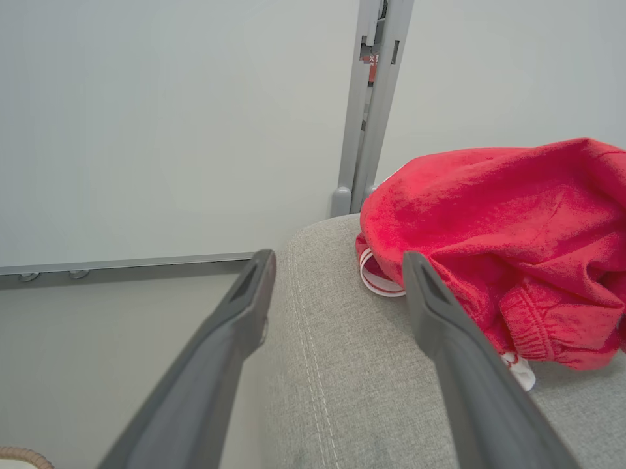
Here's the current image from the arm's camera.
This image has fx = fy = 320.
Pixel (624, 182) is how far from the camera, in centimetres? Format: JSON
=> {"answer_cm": 14.8}
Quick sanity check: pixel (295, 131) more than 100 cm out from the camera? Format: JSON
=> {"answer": false}
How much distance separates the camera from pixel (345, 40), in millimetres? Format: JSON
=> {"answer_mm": 486}
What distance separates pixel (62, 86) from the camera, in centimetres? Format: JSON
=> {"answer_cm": 46.0}
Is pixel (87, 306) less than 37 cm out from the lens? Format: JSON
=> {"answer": false}
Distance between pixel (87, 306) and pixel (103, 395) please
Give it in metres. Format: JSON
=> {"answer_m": 0.213}
